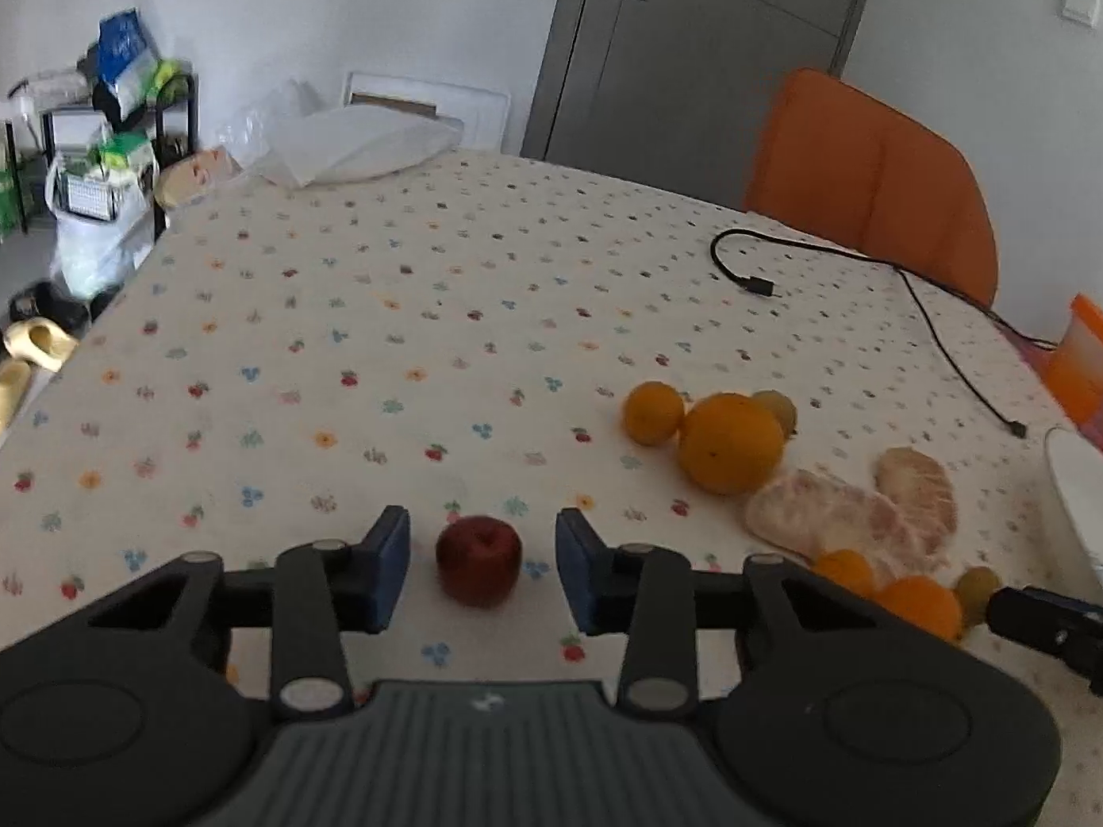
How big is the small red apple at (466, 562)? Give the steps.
Physical size: about 2.3 cm
Opposite edges: (436, 562), (520, 562)
Size in pixels = 520 - 436 = 84 px
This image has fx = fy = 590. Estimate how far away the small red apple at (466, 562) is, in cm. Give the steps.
Distance = focal length * physical size / size in pixels = 590 * 2.3 / 84 = 16.2 cm
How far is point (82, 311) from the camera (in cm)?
127.6
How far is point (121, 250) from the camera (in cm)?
131.0
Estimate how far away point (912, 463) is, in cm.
22.7
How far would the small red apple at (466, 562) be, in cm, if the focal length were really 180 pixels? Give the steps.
Distance = focal length * physical size / size in pixels = 180 * 2.3 / 84 = 4.9 cm
